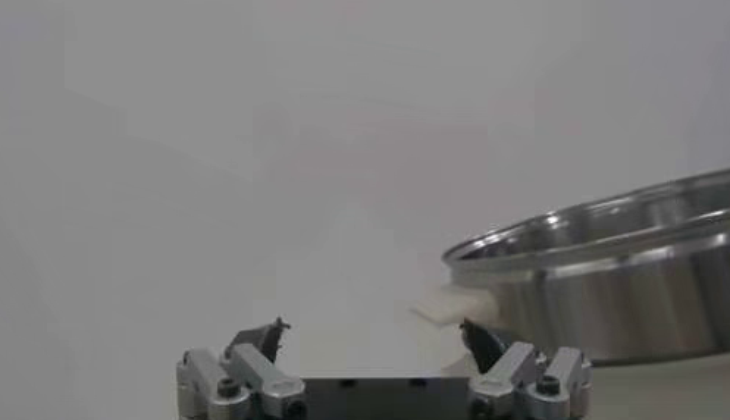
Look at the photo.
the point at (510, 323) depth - 12 inches
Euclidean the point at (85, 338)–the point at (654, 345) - 24 inches
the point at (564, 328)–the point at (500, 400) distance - 6 inches
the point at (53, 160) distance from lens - 23 inches
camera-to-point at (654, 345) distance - 10 inches
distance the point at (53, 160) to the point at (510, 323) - 22 inches
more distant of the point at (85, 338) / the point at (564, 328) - the point at (85, 338)
